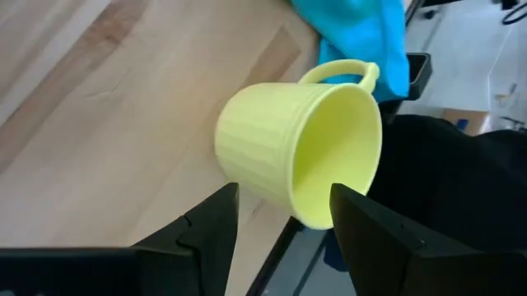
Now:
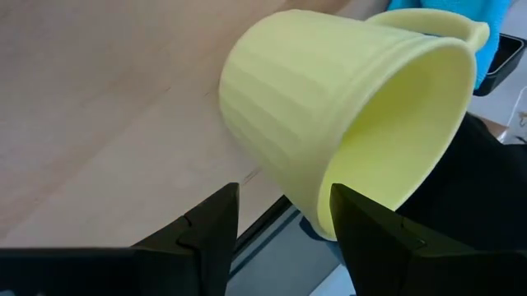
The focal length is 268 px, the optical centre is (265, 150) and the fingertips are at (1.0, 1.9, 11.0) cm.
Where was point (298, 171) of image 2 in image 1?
[278, 187]
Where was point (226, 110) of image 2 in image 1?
[223, 163]
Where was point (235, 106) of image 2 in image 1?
[226, 157]
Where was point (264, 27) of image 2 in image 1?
[235, 102]
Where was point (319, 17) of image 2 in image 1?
[268, 86]
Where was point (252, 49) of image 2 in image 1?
[230, 118]
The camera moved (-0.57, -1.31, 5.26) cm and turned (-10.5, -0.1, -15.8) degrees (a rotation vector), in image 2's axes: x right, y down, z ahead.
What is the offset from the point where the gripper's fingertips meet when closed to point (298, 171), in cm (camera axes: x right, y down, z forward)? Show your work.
Same point in image 1: (278, 187)
Lens distortion: small
Corrected for the turn = (278, 187) rotated by (10.5, 0.1, 15.8) degrees = (275, 140)
Shift in y = 140 - 171 = -31 px
Pixels from centre = 140 - 150 = -10 px
Depth = (focal length * move down - pixels from centre * move ahead) / shift = (268 * (-1.31) - (-10) * 5.26) / (-31) = (-351.08 - (-52.6)) / (-31) = -298.48 / (-31) = 9.6 cm
Right of the camera = (x - centre x) * depth / focal length = (298 - 265) * 9.6 / 268 = 1.2 cm
Down from the camera = (y - centre y) * depth / focal length = (171 - 150) * 9.6 / 268 = 0.8 cm
From the fingertips = (right, down, depth) - fingertips = (1.2, 0.8, 9.6) - (1.0, 1.9, 11.0) = (0.2, -1.1, -1.4) cm
Between the fingers? maybe
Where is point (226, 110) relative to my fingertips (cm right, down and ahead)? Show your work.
Same point in image 1: (223, 163)
Lens distortion: small
Corrected for the turn = (223, 163) rotated by (10.5, 0.1, 15.8) degrees = (228, 102)
Shift in y = 102 - 110 = -8 px, too small to triangulate
Depth ~ 14.1 cm
Right of the camera = (x - centre x) * depth / focal length = (226 - 265) * 14.1 / 268 = -2.1 cm
Down from the camera = (y - centre y) * depth / focal length = (110 - 150) * 14.1 / 268 = -2.1 cm
From the fingertips = (right, down, depth) - fingertips = (-2.1, -2.1, 14.1) - (1.0, 1.9, 11.0) = (-3.1, -4.0, 3.1) cm
Between the fingers? no
